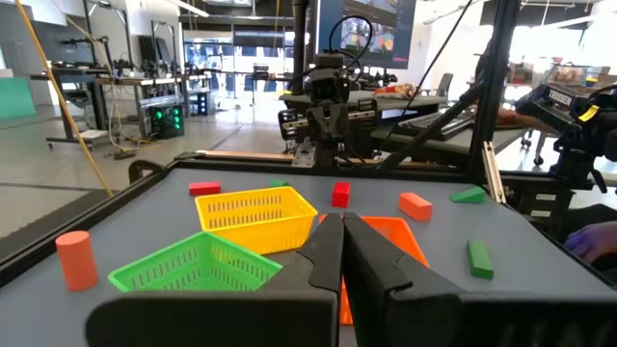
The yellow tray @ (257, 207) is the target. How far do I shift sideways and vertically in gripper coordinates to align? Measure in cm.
Left 9.7 centimeters, down 16.5 centimeters
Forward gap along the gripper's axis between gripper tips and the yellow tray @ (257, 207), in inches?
14.2 inches
